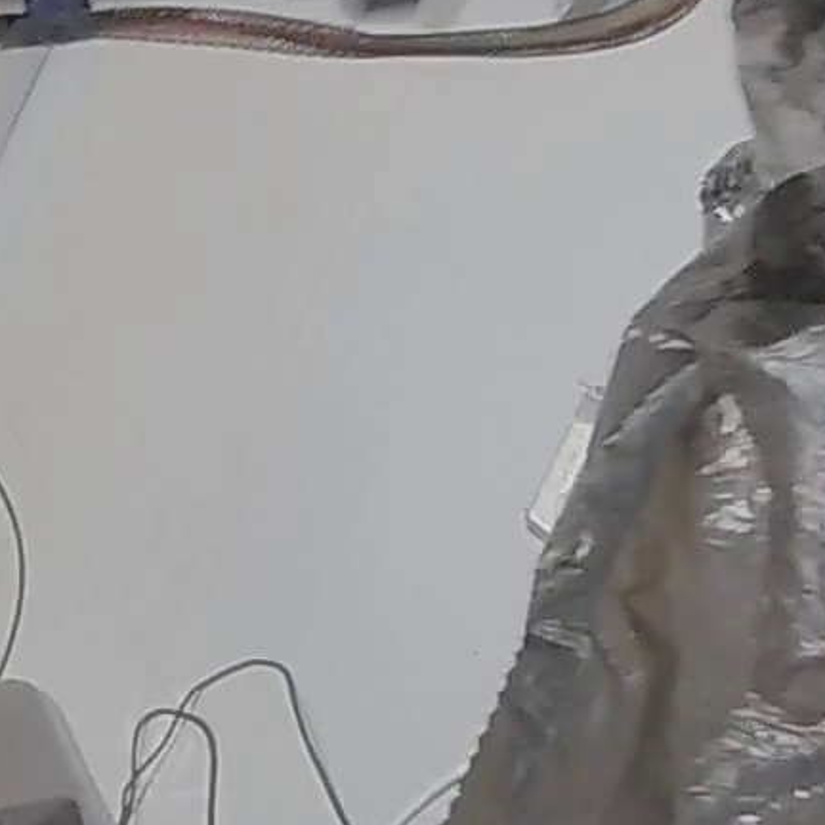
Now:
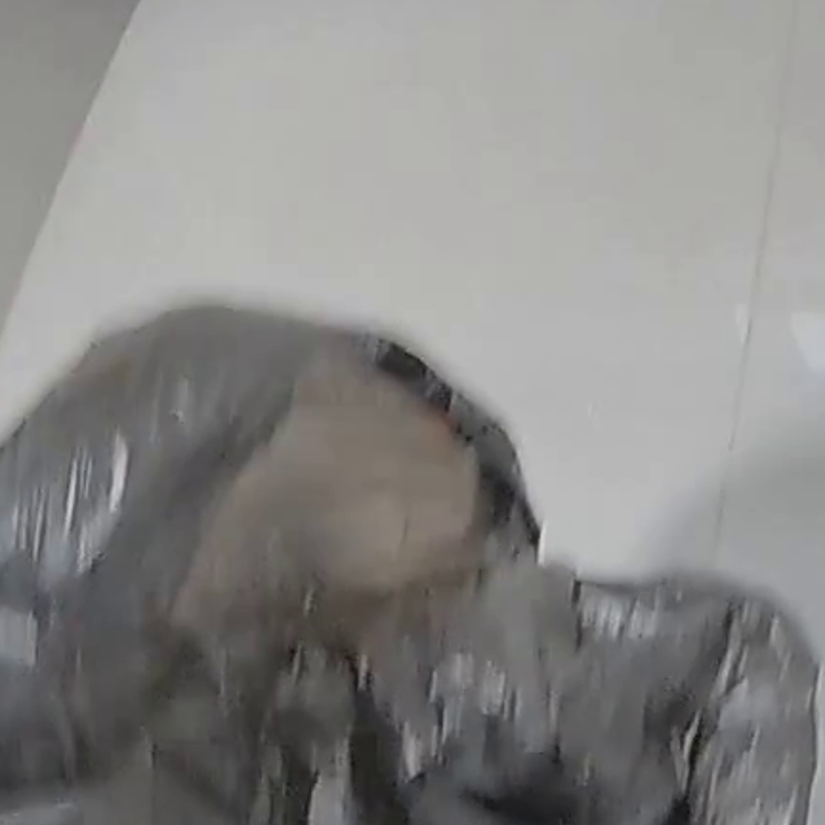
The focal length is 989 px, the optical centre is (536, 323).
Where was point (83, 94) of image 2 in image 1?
out of view
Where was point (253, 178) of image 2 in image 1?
out of view
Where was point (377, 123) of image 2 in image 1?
out of view
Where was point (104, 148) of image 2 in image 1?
out of view
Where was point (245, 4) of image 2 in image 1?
out of view
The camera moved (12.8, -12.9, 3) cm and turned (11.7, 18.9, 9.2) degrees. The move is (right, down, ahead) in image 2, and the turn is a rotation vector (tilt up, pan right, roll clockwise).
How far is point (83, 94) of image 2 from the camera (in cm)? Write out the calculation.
Same point in image 1: out of view, so can't triangulate
Depth ≈ 101.1 cm
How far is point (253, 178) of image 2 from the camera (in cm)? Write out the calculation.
Same point in image 1: out of view, so can't triangulate
Depth ≈ 82.9 cm
